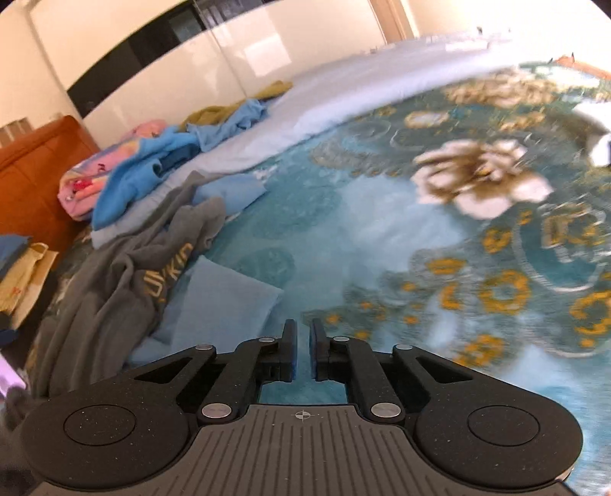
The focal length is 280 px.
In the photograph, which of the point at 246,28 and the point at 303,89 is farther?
the point at 246,28

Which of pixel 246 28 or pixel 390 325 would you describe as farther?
pixel 246 28

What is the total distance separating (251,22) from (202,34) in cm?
30.9

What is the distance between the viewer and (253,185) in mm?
417

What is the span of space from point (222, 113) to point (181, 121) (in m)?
1.04

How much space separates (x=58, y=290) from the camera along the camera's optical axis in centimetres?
62.1

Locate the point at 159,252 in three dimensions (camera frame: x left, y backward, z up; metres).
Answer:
(0.179, -0.329, 0.011)

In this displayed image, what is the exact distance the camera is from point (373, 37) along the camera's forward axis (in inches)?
57.07

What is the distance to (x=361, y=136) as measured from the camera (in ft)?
1.41

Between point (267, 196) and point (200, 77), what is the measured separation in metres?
1.60

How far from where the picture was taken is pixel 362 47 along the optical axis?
4.902 ft

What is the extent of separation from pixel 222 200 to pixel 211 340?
9.39 inches

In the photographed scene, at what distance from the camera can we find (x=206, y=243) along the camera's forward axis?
0.37 metres

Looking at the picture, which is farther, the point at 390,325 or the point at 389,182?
the point at 389,182

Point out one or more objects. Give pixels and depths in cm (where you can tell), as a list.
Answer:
- light blue folded cloth (225, 301): 23.9 cm
- teal floral bedspread (438, 237): 21.5 cm
- orange-brown headboard (34, 171)

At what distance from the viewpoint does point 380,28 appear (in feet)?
4.63

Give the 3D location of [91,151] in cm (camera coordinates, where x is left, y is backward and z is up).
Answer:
(125.0, -125.8, 65.1)

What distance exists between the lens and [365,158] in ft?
1.20
